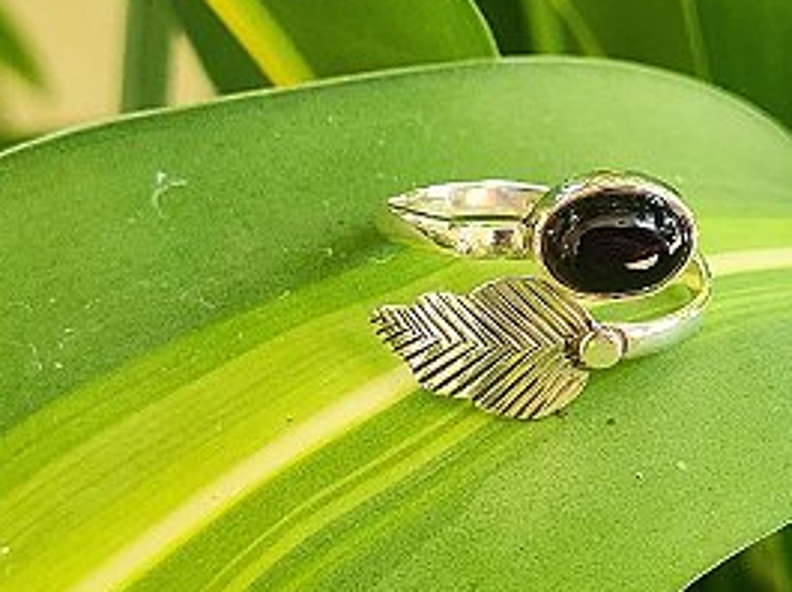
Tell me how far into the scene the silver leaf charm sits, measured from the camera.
roughly 0.165 m

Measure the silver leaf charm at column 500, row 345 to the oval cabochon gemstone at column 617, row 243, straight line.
roughly 0.012 m

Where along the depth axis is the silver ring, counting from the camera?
roughly 0.173 m

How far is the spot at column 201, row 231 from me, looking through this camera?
roughly 0.162 m

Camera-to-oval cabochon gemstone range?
roughly 0.171 m

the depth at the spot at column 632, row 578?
roughly 0.155 m

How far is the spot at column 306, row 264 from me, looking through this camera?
roughly 0.166 m

